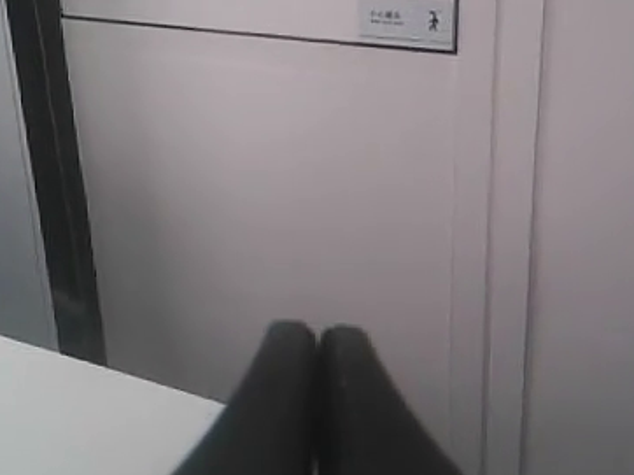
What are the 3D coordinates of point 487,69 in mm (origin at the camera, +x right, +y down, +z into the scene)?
(250, -246, 1247)

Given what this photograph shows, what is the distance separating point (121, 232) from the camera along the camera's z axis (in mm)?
1806

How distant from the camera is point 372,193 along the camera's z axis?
1.443 m

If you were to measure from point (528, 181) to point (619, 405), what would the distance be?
0.388 meters

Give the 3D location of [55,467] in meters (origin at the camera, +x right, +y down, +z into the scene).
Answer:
(-0.313, 0.272, 1.071)

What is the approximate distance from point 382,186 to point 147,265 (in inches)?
24.15

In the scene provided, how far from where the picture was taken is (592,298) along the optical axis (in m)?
1.320

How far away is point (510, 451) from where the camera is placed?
60.15 inches

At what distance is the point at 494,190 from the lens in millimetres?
1323

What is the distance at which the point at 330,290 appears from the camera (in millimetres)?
1578

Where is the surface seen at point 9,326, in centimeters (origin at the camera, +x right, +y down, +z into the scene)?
(-69.7, 20.0, 199.8)

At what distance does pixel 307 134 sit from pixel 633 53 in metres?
0.549

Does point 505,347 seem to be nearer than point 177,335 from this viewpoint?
Yes

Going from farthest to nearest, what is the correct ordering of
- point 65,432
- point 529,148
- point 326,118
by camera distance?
point 326,118 > point 529,148 > point 65,432

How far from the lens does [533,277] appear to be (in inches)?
53.37

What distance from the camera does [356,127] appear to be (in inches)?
55.36

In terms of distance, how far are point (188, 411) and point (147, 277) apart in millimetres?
706

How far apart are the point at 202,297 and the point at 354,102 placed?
584 millimetres

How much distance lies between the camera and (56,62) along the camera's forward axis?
1680 millimetres

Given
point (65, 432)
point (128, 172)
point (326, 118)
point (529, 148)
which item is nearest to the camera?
point (65, 432)

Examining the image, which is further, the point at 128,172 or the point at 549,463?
the point at 128,172

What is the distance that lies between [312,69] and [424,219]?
308 millimetres
